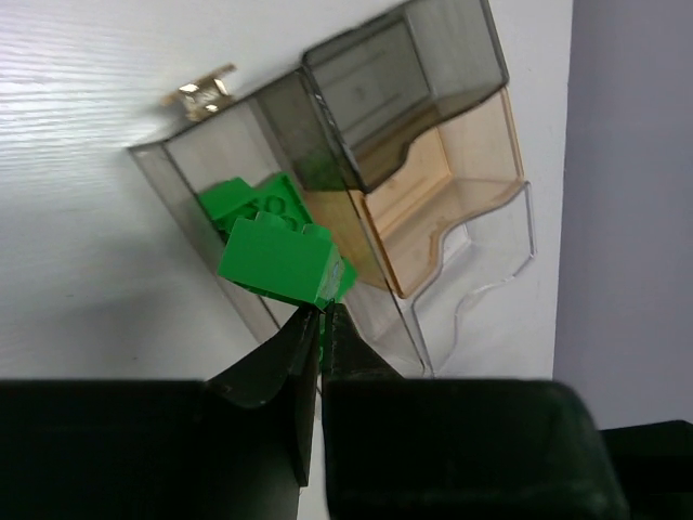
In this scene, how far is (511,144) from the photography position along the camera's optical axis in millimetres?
332

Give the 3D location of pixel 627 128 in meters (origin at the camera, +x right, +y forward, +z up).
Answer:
(0.353, 0.513, 0.166)

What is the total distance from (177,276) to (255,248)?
0.430 feet

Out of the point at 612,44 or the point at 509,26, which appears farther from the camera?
the point at 612,44

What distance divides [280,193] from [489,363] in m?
0.34

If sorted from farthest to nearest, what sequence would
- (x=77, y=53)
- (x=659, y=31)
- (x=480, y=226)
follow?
1. (x=659, y=31)
2. (x=480, y=226)
3. (x=77, y=53)

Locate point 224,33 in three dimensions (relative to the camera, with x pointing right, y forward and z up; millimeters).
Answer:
(-65, 242, 133)

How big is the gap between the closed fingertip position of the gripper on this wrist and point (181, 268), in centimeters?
13.3

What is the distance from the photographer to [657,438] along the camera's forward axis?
246 mm

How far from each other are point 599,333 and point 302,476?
0.64 metres

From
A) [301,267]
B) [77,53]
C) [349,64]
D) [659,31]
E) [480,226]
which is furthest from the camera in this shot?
[659,31]

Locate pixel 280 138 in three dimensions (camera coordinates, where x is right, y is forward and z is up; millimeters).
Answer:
(-35, 261, 77)

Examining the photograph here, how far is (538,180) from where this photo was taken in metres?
0.49

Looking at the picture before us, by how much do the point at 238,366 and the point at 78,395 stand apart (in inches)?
2.21

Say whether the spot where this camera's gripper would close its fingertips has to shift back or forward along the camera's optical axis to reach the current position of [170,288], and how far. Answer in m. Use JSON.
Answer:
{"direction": "forward", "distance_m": 0.097}

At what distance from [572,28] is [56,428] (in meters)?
0.67

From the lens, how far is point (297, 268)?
13.3 cm

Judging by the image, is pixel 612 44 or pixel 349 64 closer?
pixel 349 64

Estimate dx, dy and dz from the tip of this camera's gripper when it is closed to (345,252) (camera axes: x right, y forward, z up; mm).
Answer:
(10, 140, 24)

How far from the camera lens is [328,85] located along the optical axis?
0.952 ft

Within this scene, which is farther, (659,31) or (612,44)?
(612,44)

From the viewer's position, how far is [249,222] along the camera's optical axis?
139 millimetres

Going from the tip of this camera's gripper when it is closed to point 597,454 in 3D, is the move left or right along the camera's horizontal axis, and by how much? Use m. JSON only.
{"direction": "right", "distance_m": 0.025}

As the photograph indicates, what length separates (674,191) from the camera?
49.3cm

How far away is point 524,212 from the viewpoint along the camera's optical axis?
1.188ft

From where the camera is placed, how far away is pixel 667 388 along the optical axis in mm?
548

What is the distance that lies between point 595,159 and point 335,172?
0.46m
